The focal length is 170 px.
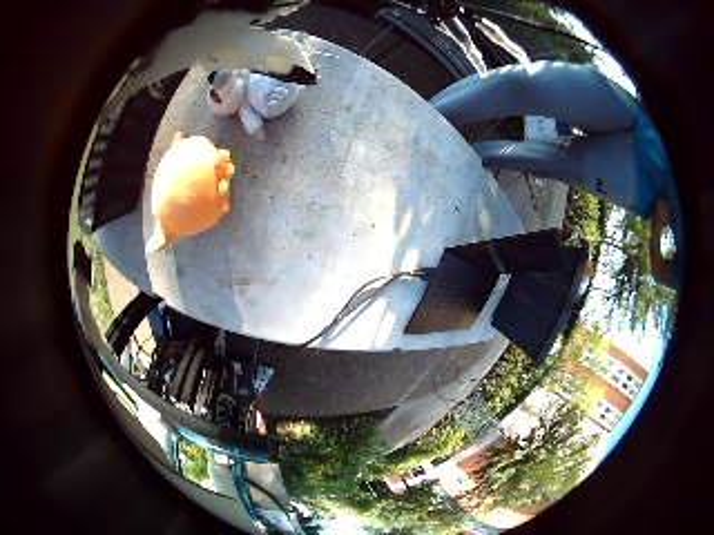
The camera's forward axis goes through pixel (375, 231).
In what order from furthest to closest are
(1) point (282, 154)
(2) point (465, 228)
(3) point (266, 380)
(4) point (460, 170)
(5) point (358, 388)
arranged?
(5) point (358, 388) > (3) point (266, 380) > (2) point (465, 228) > (4) point (460, 170) > (1) point (282, 154)

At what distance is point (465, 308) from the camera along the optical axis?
0.474 metres

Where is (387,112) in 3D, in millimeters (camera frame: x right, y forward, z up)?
(27, 253, 243)

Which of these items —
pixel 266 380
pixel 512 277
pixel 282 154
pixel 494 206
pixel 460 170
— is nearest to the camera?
pixel 282 154

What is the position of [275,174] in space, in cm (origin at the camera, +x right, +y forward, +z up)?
(-14.4, 21.7, 10.6)

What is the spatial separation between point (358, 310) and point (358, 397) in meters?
1.525

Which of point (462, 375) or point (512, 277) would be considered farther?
point (462, 375)

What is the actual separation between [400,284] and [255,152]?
36.3 cm

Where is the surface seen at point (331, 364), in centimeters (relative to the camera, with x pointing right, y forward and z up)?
(-27.9, 97.7, -80.3)

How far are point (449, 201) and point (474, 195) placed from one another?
0.319 ft

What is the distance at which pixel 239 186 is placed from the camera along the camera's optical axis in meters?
0.199

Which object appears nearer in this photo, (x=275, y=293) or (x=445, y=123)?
(x=275, y=293)

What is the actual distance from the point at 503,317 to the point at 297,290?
784mm

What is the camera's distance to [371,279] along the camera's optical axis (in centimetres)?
32.6

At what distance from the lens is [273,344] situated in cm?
79.6

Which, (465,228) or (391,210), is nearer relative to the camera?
(391,210)

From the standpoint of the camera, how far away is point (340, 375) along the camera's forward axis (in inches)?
40.75

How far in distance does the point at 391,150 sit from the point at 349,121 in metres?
0.090

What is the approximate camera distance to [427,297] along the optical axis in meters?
0.385

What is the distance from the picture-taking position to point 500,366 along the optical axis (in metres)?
2.417

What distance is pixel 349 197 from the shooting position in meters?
0.269

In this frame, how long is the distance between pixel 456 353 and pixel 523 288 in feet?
4.901

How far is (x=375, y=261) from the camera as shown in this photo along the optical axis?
31.9cm
